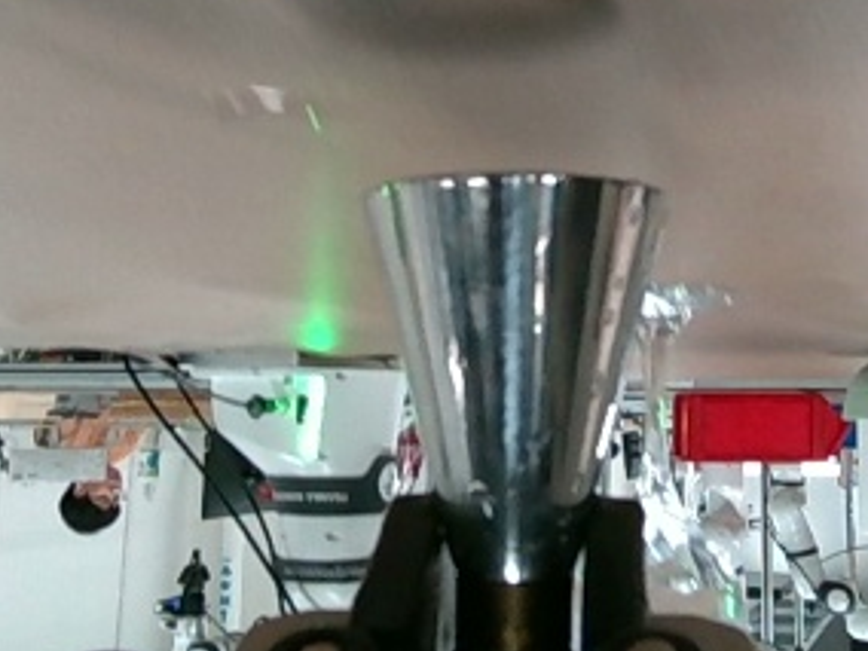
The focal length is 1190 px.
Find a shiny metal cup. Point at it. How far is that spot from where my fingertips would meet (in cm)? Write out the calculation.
Where the fingertips would meet: at (512, 610), depth ≈ 16.4 cm
Shiny metal cup: at (511, 270), depth ≈ 13.4 cm
Forward = object depth - fingertip depth = 13.4 - 16.4 = -3.0 cm
Right of the fingertips ≈ 0.2 cm
Down from the fingertips ≈ -5.0 cm
Total distance = sqrt(forward^2 + right^2 + down^2) = sqrt((-3.0)^2 + 0.2^2 + (-5.0)^2) = 5.8 cm
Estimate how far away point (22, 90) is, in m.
0.193
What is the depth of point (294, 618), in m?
0.129
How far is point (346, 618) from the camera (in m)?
0.129
